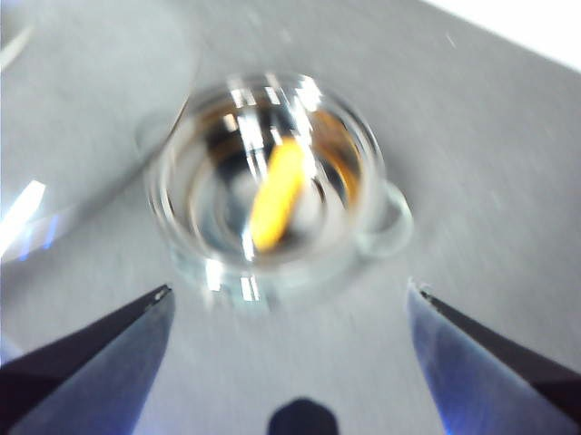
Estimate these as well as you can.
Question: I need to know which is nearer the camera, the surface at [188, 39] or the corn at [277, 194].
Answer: The corn at [277, 194].

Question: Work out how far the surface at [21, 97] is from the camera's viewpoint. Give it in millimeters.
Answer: Around 604 millimeters.

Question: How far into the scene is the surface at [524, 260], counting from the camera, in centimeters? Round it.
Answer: Around 50 centimeters.

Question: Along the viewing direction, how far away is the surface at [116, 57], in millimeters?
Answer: Around 631 millimeters.

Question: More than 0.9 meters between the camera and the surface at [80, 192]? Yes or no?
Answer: No.

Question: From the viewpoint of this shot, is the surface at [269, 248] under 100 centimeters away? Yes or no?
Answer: Yes.

